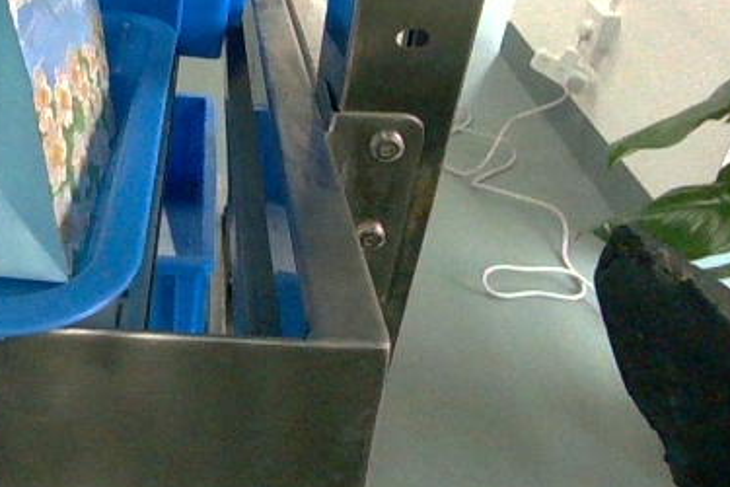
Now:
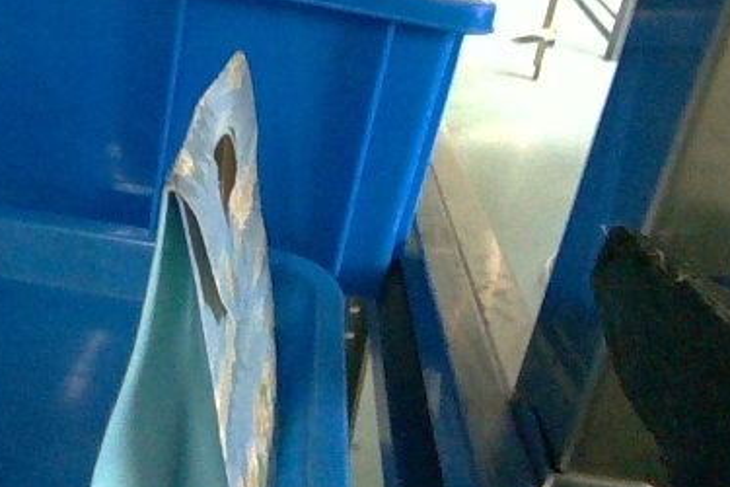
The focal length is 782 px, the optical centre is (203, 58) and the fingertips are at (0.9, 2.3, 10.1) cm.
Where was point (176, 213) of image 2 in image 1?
out of view
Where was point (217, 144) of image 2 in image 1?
out of view
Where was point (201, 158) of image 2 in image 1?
out of view
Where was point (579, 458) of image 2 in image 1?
[353, 96]
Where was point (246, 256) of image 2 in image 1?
out of view
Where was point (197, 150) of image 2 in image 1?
out of view
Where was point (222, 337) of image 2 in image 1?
out of view
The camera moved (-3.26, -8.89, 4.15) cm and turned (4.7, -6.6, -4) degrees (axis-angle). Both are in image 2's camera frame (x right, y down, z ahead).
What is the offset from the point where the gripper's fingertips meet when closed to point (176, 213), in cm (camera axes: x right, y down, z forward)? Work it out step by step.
Match in image 1: out of view, so can't triangulate
Estimated depth ≈ 17.3 cm
Right of the camera = (x − centre x) × depth / focal length = (176 − 203) × 17.3 / 782 = -0.6 cm
Down from the camera = (y − centre y) × depth / focal length = (213 − 58) × 17.3 / 782 = 3.4 cm
Offset = (right, down, depth) − fingertips = (-0.6, 3.4, 17.3) − (0.9, 2.3, 10.1) = (-1.5, 1.1, 7.2) cm
Between the fingers? no
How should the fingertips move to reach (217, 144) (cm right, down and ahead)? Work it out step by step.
Match in image 1: out of view, so can't triangulate
Estimated depth ≈ 22.6 cm
Right of the camera = (x − centre x) × depth / focal length = (217 − 203) × 22.6 / 782 = 0.4 cm
Down from the camera = (y − centre y) × depth / focal length = (144 − 58) × 22.6 / 782 = 2.5 cm
Offset = (right, down, depth) − fingertips = (0.4, 2.5, 22.6) − (0.9, 2.3, 10.1) = (-0.5, 0.2, 12.5) cm
Between the fingers? no
